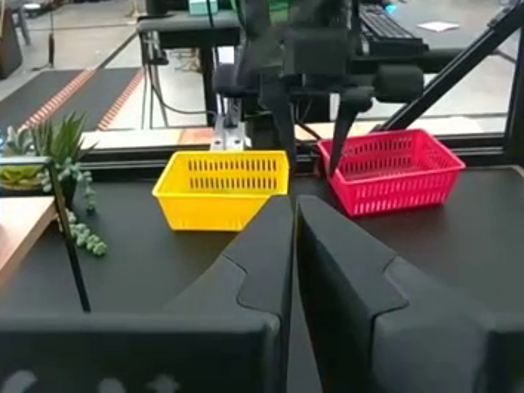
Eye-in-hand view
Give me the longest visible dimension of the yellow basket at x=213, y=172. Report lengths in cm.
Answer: 17.3 centimetres.
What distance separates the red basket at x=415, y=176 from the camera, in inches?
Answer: 22.3 inches.
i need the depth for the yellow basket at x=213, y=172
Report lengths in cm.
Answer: 64.4 centimetres.
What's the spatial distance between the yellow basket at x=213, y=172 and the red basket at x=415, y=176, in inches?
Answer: 10.1 inches.
